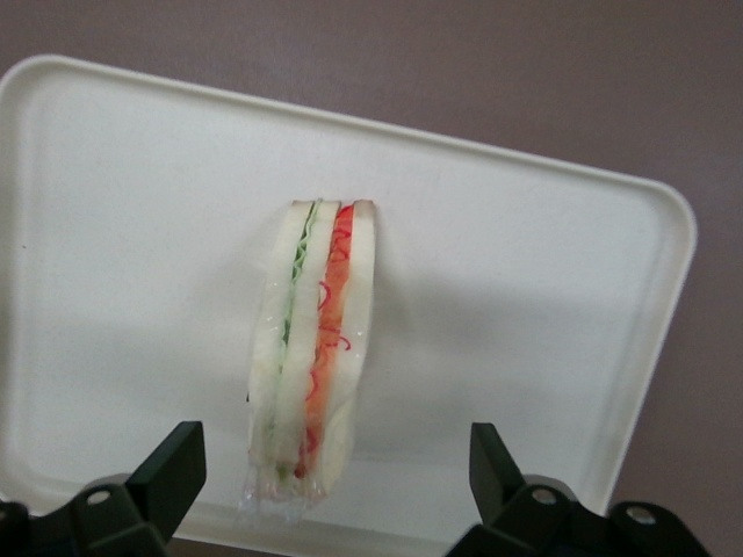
Which one, up or down in the camera frame, makes the tool point straight at the tray @ column 532, row 272?
Options: down | up
Answer: up
Exercise: find the lateral displacement from the fingertips to the tray @ column 532, row 272.
Options: left 10 cm | right 10 cm
Answer: right 10 cm
